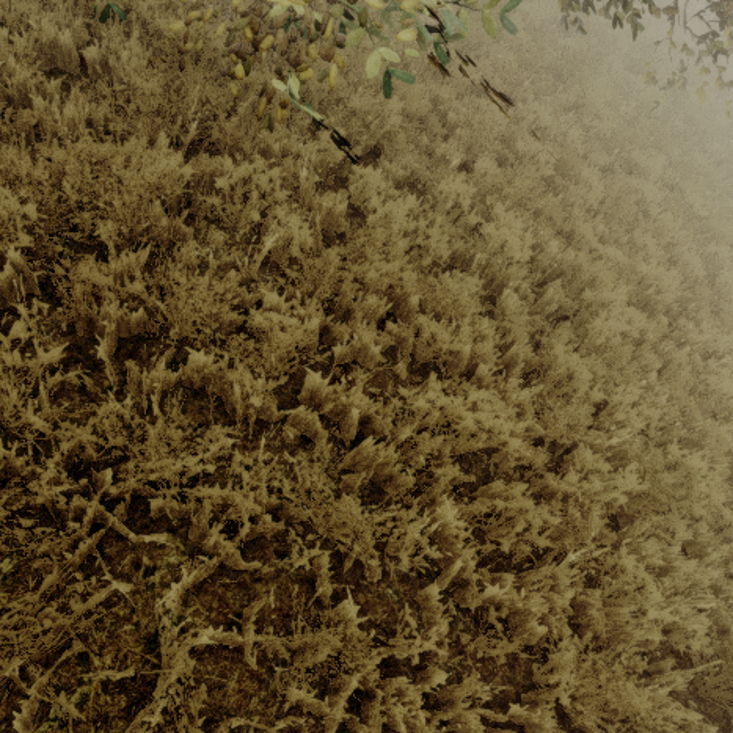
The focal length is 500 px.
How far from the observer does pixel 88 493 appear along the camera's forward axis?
2.83m

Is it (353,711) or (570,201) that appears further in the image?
(570,201)

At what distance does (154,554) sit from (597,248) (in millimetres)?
6018

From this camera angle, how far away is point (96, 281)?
3200 mm

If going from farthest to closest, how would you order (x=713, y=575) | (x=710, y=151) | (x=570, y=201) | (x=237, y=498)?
(x=710, y=151), (x=570, y=201), (x=713, y=575), (x=237, y=498)

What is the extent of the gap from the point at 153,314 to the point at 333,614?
2.29m

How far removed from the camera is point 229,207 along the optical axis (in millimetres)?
4400

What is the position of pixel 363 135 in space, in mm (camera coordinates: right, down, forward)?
(-16, -2514, 5516)

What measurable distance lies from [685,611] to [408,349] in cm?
293

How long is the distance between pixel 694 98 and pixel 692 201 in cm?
641

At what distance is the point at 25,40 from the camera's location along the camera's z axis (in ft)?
13.9

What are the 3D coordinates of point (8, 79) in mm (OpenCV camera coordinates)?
(-2620, -2118, 3931)

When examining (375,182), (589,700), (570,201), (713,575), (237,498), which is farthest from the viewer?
(570,201)

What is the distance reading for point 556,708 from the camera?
324 centimetres

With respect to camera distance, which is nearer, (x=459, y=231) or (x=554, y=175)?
(x=459, y=231)

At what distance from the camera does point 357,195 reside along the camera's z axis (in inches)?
201

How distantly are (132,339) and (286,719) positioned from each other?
2.46m

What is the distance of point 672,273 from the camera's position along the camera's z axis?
20.0ft

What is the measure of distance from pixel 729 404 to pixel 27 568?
6.52m

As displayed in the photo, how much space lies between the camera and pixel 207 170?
4.08 m

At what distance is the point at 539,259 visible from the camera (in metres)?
5.63

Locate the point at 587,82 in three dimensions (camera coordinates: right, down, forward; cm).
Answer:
(419, -536, 925)

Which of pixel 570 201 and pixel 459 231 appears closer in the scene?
pixel 459 231
